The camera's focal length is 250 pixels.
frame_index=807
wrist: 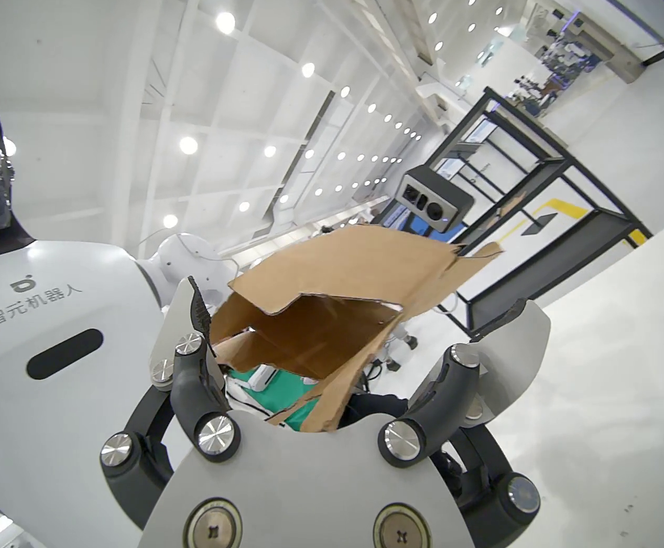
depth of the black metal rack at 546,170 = 37 inches
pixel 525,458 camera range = 11 inches
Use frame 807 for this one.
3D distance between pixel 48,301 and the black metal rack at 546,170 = 54 inches
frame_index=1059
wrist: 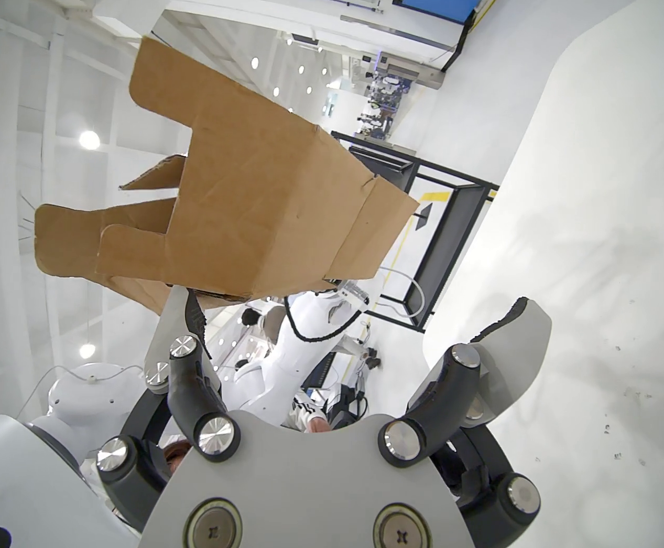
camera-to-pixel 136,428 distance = 3 inches
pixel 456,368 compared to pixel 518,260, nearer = pixel 456,368
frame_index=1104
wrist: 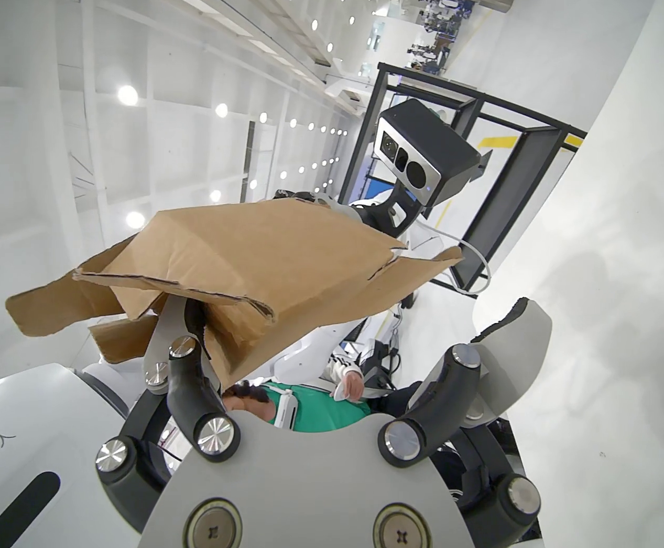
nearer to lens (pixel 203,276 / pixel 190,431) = pixel 190,431
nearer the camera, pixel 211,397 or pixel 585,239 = pixel 211,397
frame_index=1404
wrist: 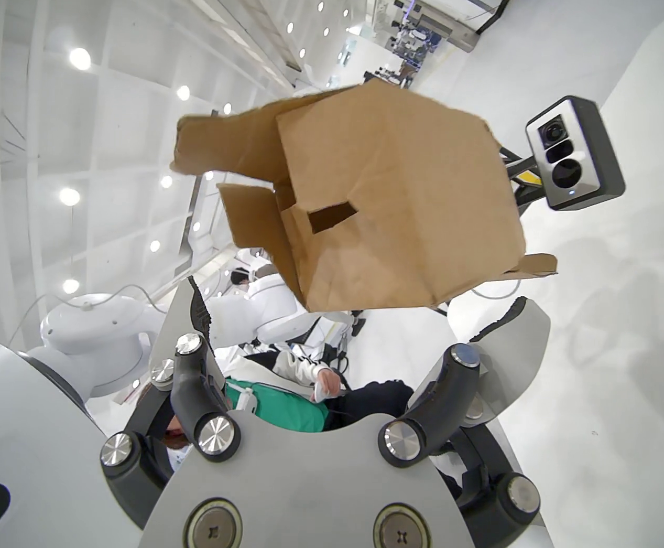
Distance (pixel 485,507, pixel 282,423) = 37 inches
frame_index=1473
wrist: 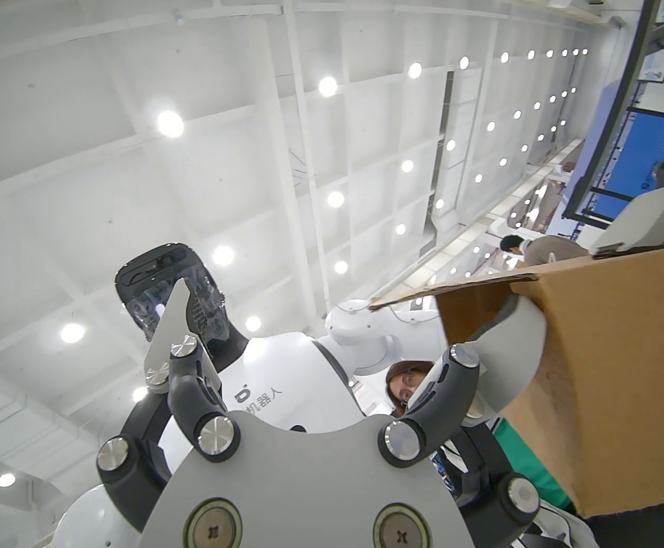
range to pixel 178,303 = 4 inches
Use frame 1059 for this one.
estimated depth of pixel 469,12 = 105 inches
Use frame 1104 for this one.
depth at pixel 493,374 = 3 inches
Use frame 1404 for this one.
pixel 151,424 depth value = 3 inches
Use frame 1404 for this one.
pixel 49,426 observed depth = 7 inches
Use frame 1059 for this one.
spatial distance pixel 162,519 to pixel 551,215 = 17 inches
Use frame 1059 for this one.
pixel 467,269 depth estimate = 18 inches
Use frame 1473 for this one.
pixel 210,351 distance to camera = 17 inches
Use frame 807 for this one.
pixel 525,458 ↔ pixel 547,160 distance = 47 inches
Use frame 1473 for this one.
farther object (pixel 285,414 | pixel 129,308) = pixel 129,308
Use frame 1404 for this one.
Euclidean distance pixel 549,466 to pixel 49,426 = 18 inches
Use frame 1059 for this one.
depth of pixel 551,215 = 12 inches
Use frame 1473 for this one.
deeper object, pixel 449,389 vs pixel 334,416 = pixel 334,416
